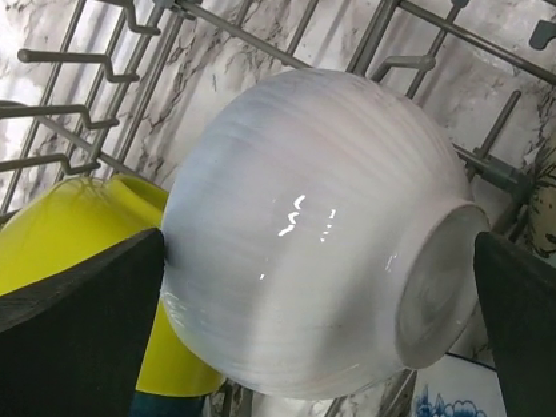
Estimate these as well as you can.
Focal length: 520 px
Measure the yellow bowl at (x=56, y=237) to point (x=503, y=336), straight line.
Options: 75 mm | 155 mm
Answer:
155 mm
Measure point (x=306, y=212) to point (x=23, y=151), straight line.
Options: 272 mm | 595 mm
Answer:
272 mm
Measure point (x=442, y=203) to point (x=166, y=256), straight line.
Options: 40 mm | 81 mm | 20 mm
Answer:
81 mm
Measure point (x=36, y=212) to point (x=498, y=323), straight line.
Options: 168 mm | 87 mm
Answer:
168 mm
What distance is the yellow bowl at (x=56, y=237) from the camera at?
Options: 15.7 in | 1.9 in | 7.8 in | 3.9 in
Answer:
7.8 in
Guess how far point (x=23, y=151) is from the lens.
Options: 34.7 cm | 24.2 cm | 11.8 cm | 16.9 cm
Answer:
34.7 cm
